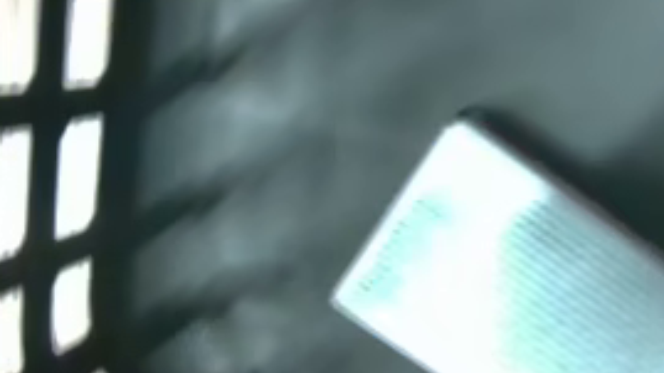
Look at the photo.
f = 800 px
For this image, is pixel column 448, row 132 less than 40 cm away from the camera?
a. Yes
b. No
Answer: a. Yes
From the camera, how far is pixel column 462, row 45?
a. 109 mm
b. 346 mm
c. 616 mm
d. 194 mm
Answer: d. 194 mm
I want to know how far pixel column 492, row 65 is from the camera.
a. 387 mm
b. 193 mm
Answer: b. 193 mm
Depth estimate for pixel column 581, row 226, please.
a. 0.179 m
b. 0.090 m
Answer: a. 0.179 m
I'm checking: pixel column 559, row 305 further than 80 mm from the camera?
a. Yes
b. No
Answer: a. Yes
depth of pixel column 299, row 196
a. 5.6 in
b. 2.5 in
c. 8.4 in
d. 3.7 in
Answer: c. 8.4 in
